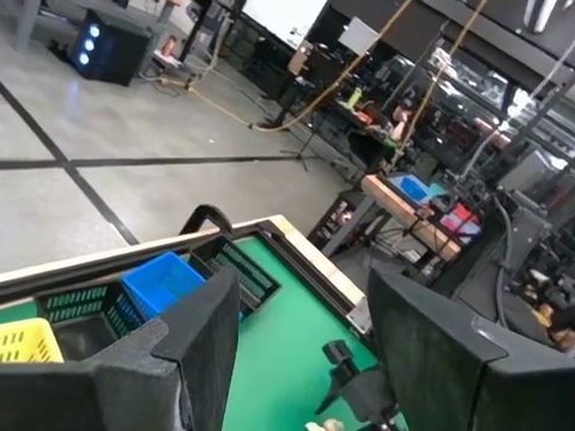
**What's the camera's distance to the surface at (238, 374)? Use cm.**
57

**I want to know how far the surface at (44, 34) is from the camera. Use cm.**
338

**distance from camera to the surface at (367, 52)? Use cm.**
404

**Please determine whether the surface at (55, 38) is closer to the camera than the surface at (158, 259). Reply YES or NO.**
NO.

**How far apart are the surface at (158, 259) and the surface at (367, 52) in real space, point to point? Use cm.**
400

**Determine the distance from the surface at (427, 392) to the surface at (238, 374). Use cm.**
54

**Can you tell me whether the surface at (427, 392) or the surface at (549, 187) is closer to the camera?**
surface at (427, 392)

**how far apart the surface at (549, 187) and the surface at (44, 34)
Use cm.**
477

